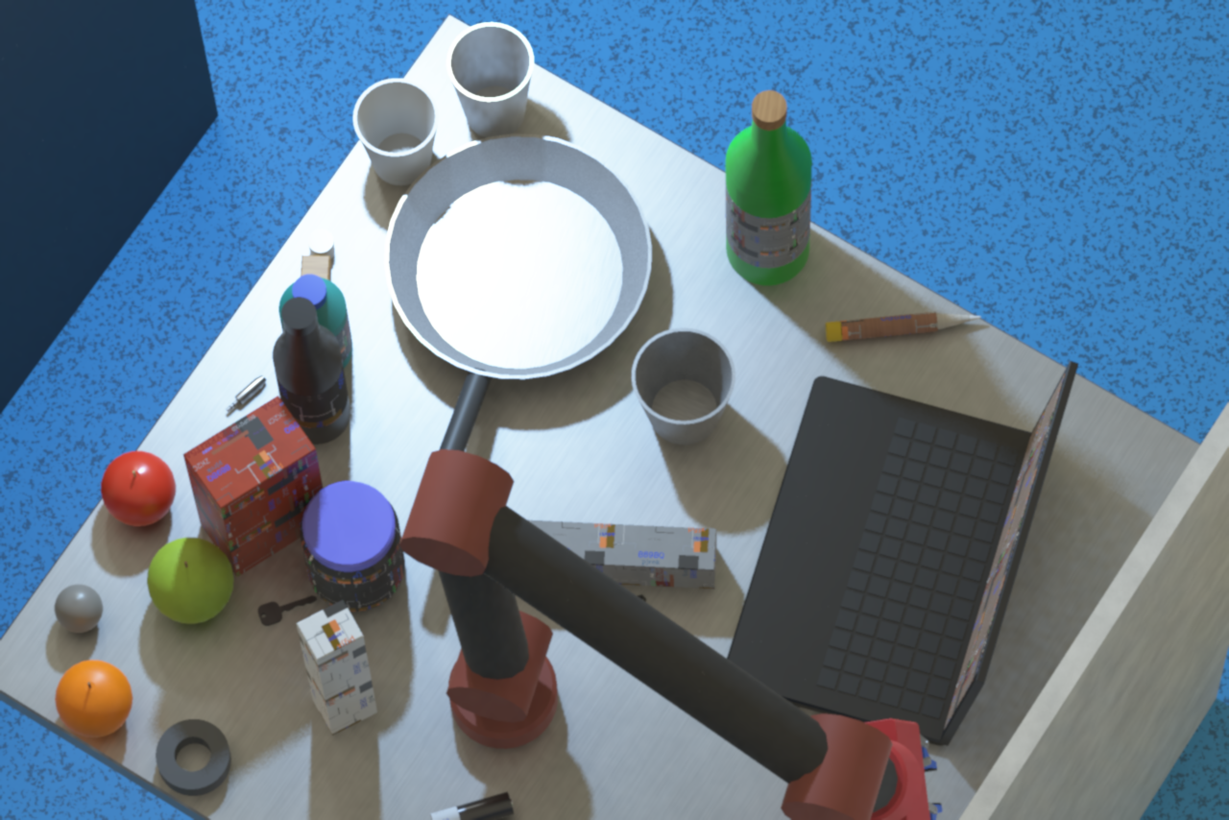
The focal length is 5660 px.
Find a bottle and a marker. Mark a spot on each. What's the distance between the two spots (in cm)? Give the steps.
Bottle: pixel (768, 196), depth ≈ 493.9 cm
Marker: pixel (892, 325), depth ≈ 508.0 cm
Offset across the image ≈ 16.0 cm
Depth offset = 508.0 - 493.9 = 14.1 cm
Total distance = √(offset across the image² + depth offset²) = √(16.0² + 14.1²) = 21.3 cm
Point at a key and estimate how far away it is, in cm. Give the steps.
Pixel: (277, 610)
Edges: (259, 617), (316, 598)
Apparent size = √((316 - 259)² + (617 - 598)²) = 60 px
True size ≈ 5.3 cm
Depth = focal length · true size / apparent size = 5660 · 5.3 / 60 = 500.0 cm
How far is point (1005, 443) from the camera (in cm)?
504.0
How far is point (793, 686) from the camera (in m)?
4.959
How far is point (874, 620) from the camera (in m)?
4.979
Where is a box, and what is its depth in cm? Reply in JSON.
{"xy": [254, 484], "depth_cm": 487.0}
